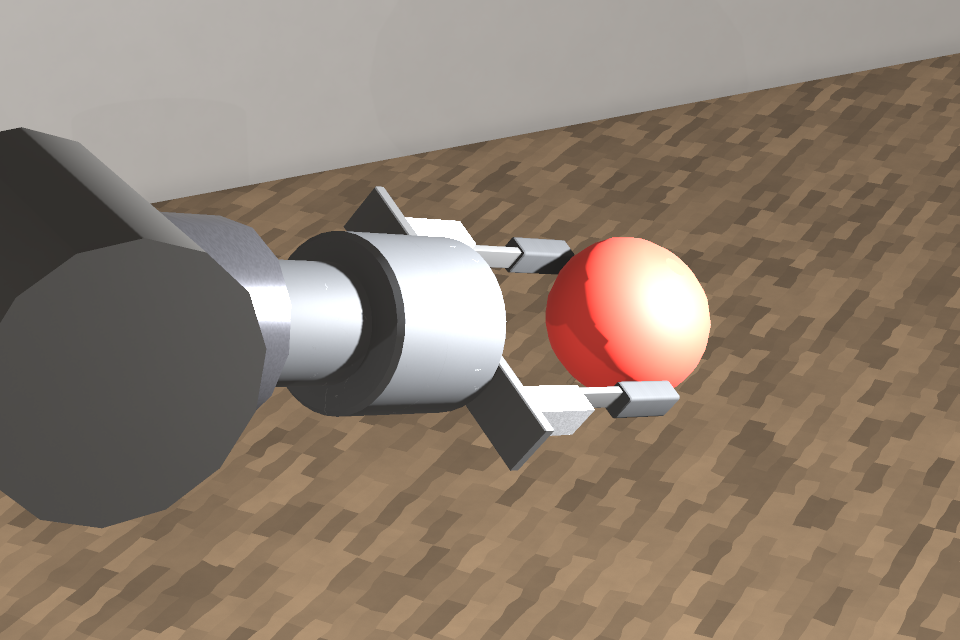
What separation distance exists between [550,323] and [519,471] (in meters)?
1.740

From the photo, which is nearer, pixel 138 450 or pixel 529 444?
pixel 138 450

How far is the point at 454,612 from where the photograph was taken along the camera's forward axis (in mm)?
2388

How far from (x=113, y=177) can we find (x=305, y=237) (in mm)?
2597

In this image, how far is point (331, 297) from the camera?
77.1 cm

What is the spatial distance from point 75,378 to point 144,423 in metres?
0.030

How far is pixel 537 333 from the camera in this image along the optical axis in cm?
301.0

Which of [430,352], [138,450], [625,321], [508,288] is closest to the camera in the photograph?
[138,450]

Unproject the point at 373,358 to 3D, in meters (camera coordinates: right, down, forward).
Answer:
(-0.039, 0.014, 0.789)

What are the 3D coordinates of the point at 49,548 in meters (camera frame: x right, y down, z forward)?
(-0.503, 0.267, 2.499)

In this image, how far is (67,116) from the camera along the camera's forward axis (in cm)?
328.4

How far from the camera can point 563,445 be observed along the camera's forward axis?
2.726 metres

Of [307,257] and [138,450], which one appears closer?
[138,450]

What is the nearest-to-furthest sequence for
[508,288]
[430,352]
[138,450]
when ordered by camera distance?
[138,450]
[430,352]
[508,288]

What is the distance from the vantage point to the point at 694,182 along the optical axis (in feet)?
11.507

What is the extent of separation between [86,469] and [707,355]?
7.644ft

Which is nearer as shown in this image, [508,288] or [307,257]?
[307,257]

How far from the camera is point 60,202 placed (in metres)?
0.668

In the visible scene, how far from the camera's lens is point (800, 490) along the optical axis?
8.633ft

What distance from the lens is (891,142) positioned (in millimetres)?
3674

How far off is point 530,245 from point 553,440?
1812 mm

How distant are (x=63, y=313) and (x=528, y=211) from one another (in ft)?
9.082

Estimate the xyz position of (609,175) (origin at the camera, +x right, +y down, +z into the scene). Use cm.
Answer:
(21.4, -23.8, 353.1)
